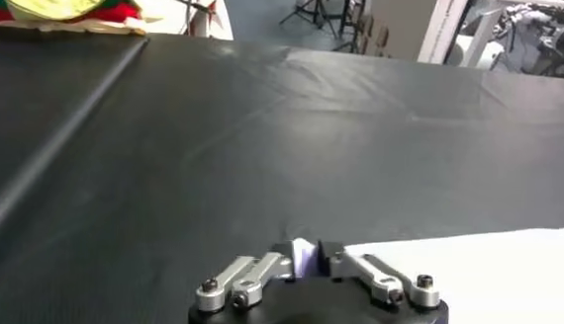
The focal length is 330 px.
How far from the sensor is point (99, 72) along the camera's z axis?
40.4cm

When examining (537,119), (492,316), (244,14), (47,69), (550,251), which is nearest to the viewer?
(492,316)

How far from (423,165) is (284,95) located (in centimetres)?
18.5

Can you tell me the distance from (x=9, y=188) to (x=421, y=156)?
1.204 ft

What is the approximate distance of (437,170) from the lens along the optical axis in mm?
324

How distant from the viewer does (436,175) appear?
318 mm

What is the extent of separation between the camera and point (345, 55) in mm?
526

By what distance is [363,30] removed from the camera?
1.882m

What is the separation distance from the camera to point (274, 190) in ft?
0.918

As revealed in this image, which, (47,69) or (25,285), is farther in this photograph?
(47,69)

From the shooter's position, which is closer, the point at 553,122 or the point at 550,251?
the point at 550,251

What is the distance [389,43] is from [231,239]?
151.7 centimetres

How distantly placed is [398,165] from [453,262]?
10.7cm

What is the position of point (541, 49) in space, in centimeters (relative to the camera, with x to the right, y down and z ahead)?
(239.9, -103.6, 290.5)

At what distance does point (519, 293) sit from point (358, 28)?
198.6cm

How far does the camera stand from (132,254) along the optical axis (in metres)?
0.220

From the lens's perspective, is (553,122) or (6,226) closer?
(6,226)

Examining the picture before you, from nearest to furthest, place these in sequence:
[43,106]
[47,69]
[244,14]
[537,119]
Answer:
[43,106] < [47,69] < [537,119] < [244,14]

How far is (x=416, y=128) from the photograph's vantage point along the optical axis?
1.248ft

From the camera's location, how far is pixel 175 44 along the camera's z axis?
1.603 feet

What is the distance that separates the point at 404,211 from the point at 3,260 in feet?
0.950

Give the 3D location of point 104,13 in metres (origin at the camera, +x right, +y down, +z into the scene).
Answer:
(-0.259, -0.217, 0.487)

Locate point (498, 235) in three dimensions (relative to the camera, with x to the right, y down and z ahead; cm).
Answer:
(17.8, 6.0, 25.7)
